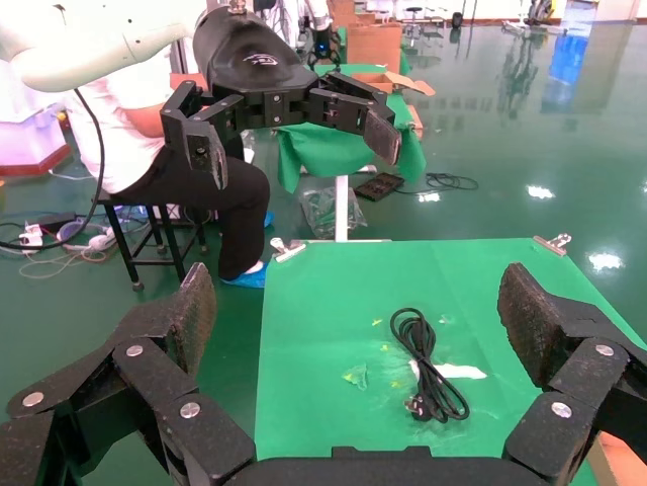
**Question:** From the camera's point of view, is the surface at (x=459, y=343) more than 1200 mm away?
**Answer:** No

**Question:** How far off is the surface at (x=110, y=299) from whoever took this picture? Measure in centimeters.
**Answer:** 153.8 cm

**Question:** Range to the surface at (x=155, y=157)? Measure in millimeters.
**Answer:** 1090 mm

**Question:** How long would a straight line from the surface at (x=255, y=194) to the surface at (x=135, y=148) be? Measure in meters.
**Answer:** 0.351 m

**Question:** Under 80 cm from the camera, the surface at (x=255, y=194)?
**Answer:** No

